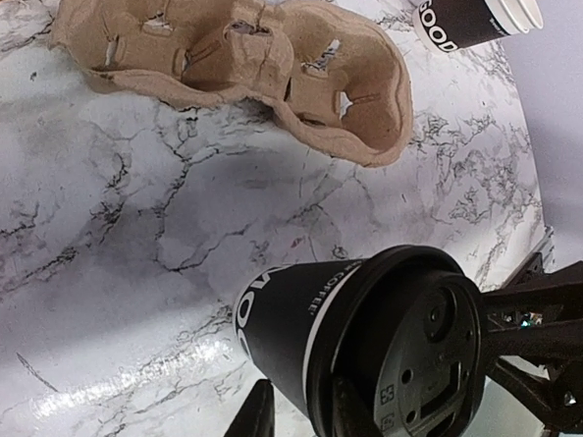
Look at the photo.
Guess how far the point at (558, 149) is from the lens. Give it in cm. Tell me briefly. The point at (558, 149) lies at roughly 46 cm from the camera.
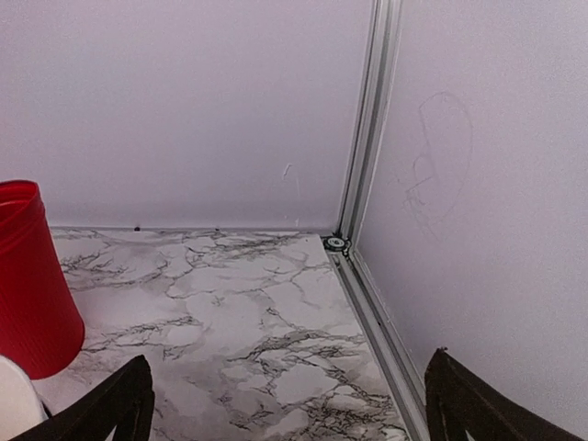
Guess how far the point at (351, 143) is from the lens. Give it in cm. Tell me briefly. The point at (351, 143) lies at roughly 47 cm from the camera.
